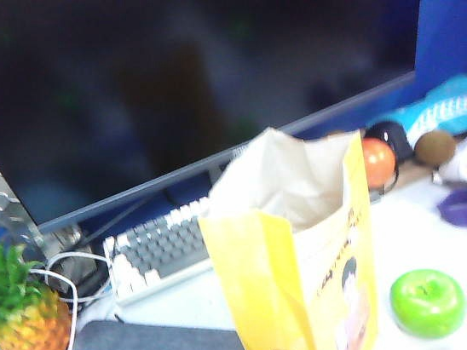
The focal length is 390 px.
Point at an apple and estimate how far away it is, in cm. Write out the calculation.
Pixel: (426, 301)
Edge pixels: (427, 269), (427, 339)
Span in the image = 339 - 269 = 70 px
True span ≈ 7.9 cm
Depth = focal length * true span / span in the image = 390 * 7.9 / 70 = 44.0 cm
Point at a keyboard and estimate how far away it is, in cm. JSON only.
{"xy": [164, 250], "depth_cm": 64.5}
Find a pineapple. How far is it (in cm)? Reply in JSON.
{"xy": [20, 316], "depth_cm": 50.8}
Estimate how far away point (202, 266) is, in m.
0.617
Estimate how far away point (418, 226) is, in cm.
60.1
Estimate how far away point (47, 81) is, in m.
0.443
